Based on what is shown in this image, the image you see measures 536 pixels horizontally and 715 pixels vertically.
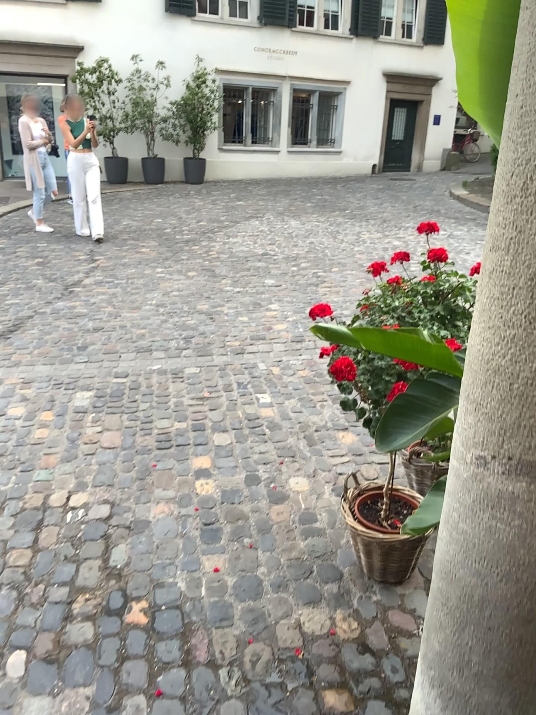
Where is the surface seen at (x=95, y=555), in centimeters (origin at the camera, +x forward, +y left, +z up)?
(221, 64, -77)

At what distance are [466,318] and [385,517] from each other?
0.75 metres

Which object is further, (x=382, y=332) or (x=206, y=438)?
(x=206, y=438)

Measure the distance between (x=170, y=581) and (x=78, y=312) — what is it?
3.34 m

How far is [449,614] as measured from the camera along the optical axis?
1.04 m

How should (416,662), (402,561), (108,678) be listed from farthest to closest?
(402,561)
(108,678)
(416,662)

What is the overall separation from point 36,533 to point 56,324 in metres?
2.70

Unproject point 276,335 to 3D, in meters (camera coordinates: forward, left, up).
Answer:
(4.48, -0.07, 0.11)

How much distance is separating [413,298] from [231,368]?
6.76ft

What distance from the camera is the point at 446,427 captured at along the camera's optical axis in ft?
5.60

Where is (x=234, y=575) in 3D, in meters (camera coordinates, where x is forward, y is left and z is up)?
(2.14, 0.12, -0.81)

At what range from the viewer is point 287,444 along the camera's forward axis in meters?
3.03

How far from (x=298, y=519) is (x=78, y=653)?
0.98 m

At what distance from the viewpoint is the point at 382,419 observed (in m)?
1.42

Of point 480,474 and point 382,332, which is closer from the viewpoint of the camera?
point 480,474

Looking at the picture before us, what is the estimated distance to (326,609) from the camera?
1979 mm

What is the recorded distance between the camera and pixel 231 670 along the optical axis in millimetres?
1765

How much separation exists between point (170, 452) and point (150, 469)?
17cm

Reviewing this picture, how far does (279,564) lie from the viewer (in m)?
2.19

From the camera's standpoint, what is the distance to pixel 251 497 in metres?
2.59

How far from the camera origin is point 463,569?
3.31 ft

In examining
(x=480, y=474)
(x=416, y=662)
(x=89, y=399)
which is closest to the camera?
(x=480, y=474)

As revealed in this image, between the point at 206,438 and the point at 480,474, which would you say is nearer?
the point at 480,474
